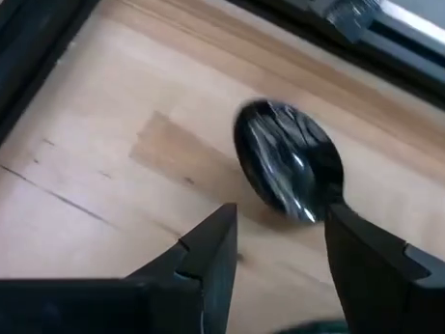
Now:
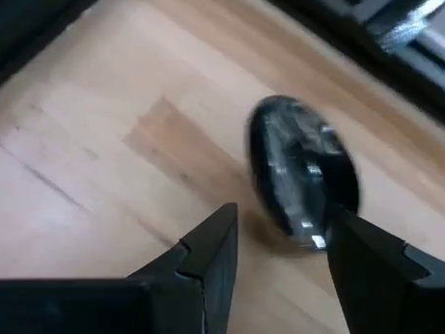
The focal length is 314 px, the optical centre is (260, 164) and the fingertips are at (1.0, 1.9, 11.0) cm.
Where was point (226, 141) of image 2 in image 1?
[219, 142]
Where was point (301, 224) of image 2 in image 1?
[296, 206]
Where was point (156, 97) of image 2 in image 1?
[149, 112]
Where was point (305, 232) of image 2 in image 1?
[300, 211]
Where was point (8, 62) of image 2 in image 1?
[12, 109]
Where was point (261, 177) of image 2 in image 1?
[256, 174]
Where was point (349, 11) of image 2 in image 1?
[310, 4]
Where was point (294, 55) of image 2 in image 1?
[269, 52]
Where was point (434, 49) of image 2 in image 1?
[397, 27]
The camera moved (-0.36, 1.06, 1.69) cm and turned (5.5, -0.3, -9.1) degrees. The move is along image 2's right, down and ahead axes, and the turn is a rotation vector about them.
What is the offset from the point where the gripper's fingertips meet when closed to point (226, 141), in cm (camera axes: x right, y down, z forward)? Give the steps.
Match in image 1: (219, 142)
Lens distortion: small
Corrected for the turn = (219, 142) rotated by (-5.5, 0.3, 9.1) degrees = (222, 166)
Parallax in y = 166 - 141 = 25 px
Pixels from centre = 166 - 164 = 2 px
Depth = (focal length · move down - pixels from centre · move ahead) / parallax = (314 · 1.06 - 2 · 1.69) / 25 = (332.84 - 3.38) / 25 = 329.46 / 25 = 13.2 cm
Right of the camera = (x - centre x) · depth / focal length = (226 - 260) · 13.2 / 314 = -1.4 cm
Down from the camera = (y - centre y) · depth / focal length = (141 - 164) · 13.2 / 314 = -1.0 cm
Offset = (right, down, depth) - fingertips = (-1.4, -1.0, 13.2) - (1.0, 1.9, 11.0) = (-2.4, -2.9, 2.2) cm
If I closed now, would that point be between the fingertips? no
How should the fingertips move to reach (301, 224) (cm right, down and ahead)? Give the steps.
Match in image 1: (296, 206)
Lens distortion: small
Corrected for the turn = (296, 206) rotated by (-5.5, 0.3, 9.1) degrees = (289, 243)
Parallax in y = 243 - 224 = 19 px
Pixels from centre = 243 - 164 = 79 px
Depth = (focal length · move down - pixels from centre · move ahead) / parallax = (314 · 1.06 - 79 · 1.69) / 19 = (332.84 - 133.51) / 19 = 199.33 / 19 = 10.5 cm
Right of the camera = (x - centre x) · depth / focal length = (301 - 260) · 10.5 / 314 = 1.4 cm
Down from the camera = (y - centre y) · depth / focal length = (224 - 164) · 10.5 / 314 = 2.0 cm
Offset = (right, down, depth) - fingertips = (1.4, 2.0, 10.5) - (1.0, 1.9, 11.0) = (0.4, 0.1, -0.5) cm
If I closed now, would that point be between the fingertips? yes
